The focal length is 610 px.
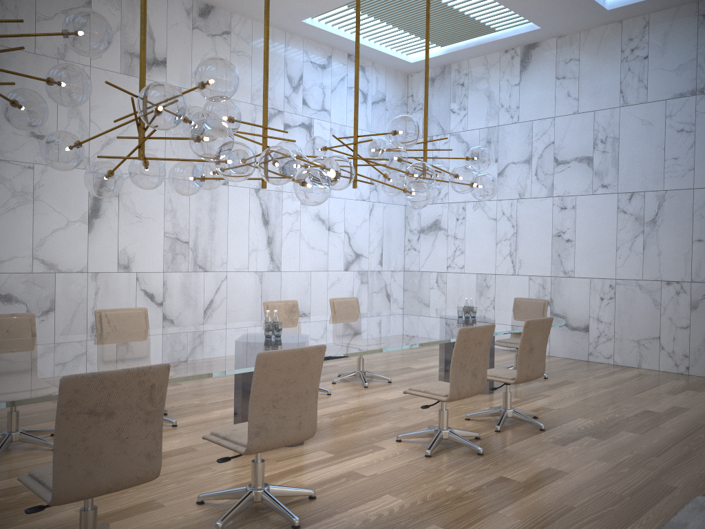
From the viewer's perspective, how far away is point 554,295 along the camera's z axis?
9.56 meters

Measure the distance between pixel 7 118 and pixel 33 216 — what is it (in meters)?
3.30

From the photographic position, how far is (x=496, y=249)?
406 inches

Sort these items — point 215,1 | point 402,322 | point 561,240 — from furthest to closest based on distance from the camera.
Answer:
point 561,240, point 215,1, point 402,322

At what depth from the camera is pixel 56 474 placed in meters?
2.57

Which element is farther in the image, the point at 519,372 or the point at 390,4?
the point at 390,4

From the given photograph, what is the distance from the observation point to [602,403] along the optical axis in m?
6.48

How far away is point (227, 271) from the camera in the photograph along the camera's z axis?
8.86 meters

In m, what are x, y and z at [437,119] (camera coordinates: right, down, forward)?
(1.55, -2.65, 11.16)

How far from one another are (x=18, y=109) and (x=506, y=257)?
784 centimetres

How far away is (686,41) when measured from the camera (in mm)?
8243

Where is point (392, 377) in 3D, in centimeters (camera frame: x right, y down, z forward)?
(51, 142, 768)

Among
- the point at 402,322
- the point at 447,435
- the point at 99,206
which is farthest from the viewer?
the point at 99,206

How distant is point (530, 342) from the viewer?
5.36 metres

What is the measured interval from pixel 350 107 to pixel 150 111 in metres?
7.37

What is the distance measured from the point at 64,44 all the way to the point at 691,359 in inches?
350

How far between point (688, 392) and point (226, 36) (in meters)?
7.62

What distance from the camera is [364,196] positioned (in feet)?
35.7

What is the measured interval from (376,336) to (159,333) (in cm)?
182

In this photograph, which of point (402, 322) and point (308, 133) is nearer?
point (402, 322)

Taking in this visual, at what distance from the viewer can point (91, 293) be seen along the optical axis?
7481 mm

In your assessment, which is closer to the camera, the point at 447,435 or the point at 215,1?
the point at 447,435

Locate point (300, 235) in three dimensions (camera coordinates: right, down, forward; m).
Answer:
(-0.84, -0.46, 9.84)
